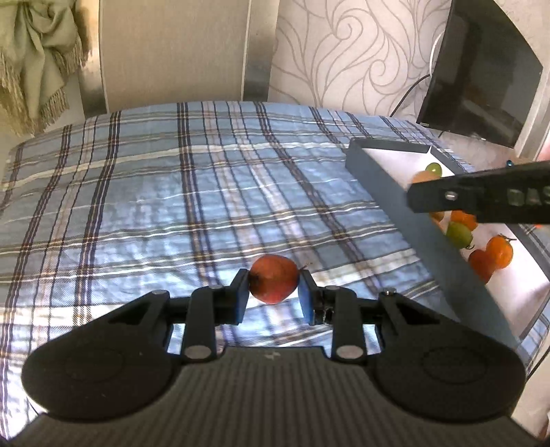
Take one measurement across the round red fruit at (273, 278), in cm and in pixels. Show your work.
True size ~ 2.9 cm
Opposite edges: (262, 302), (284, 256)
Apparent size = sqrt((284 - 262)**2 + (302 - 256)**2) = 51 px
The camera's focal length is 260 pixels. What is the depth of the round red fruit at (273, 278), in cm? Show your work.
Distance from the camera = focal length * true size / apparent size = 260 * 2.9 / 51 = 14.8 cm
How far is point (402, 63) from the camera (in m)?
0.56
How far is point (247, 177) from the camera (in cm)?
28.7
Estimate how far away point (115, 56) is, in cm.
34.3
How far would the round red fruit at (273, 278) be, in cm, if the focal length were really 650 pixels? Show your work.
Distance from the camera = focal length * true size / apparent size = 650 * 2.9 / 51 = 37.0 cm
